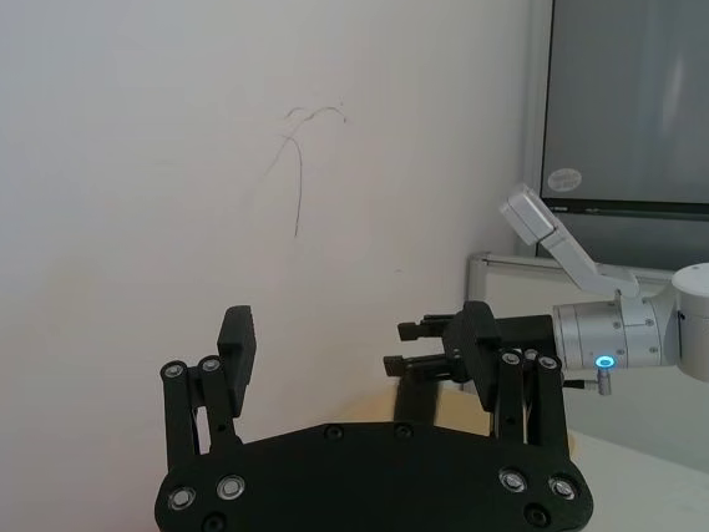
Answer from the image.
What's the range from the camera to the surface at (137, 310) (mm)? 395
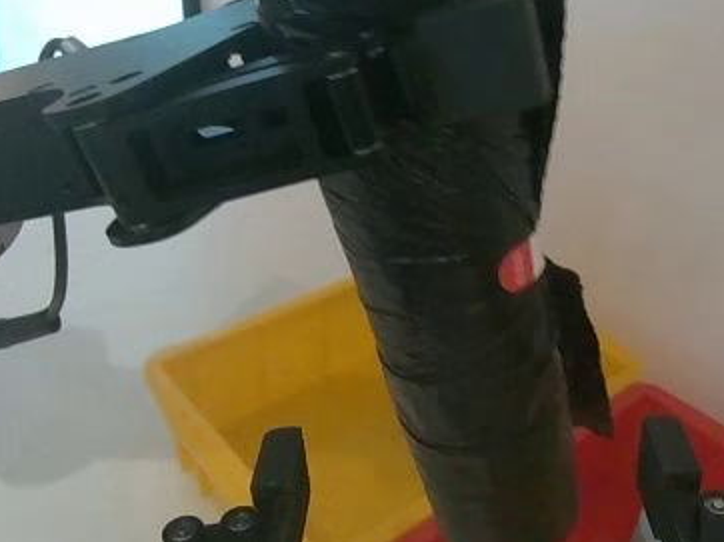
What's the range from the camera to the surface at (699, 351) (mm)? 461
